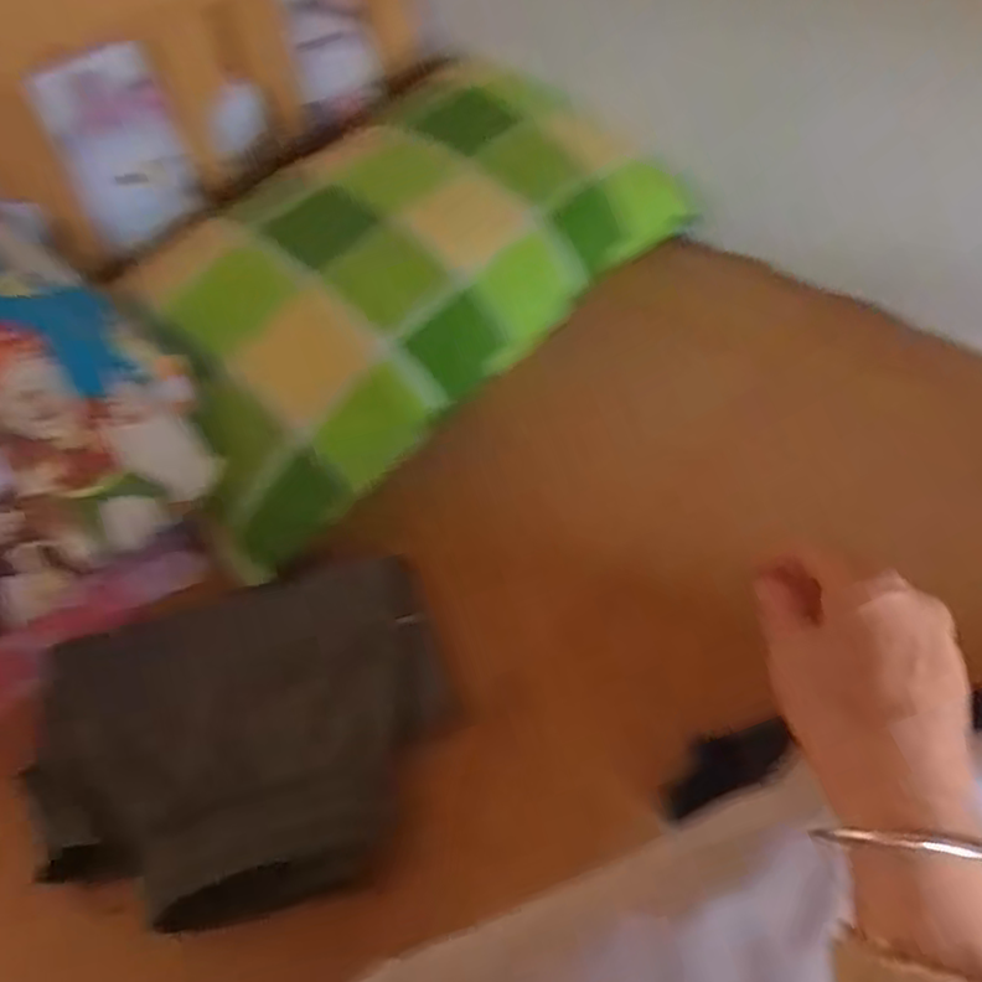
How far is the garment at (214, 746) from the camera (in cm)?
57.0
